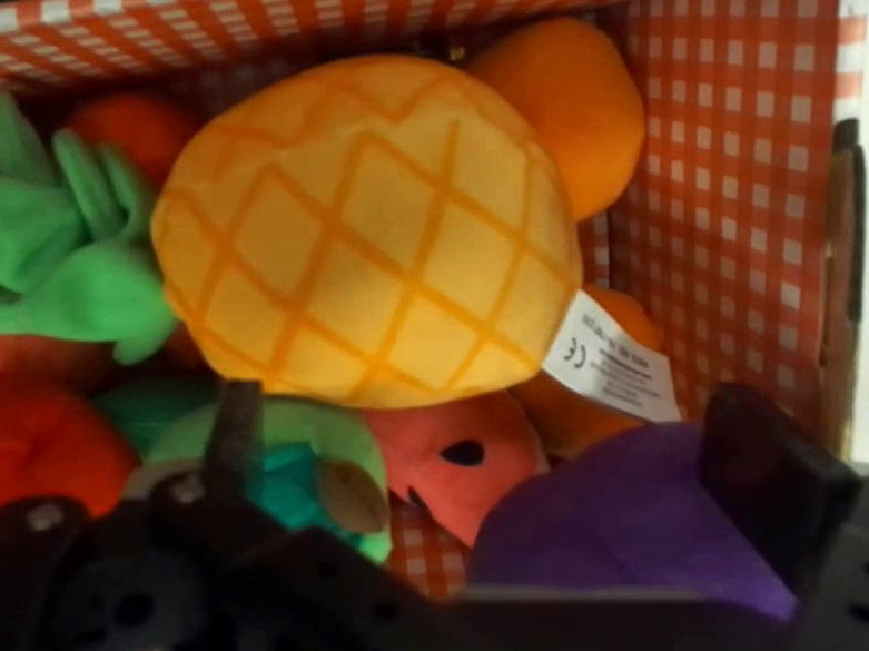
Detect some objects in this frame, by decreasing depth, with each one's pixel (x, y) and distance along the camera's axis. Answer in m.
1. orange plush toy: [566, 423], 0.244 m
2. pink watermelon plush toy: [453, 461], 0.228 m
3. orange plush toy: [151, 130], 0.221 m
4. orange plush toy: [573, 84], 0.217 m
5. green plush toy: [323, 462], 0.178 m
6. purple plush toy: [632, 511], 0.171 m
7. pale yellow object: [374, 230], 0.163 m

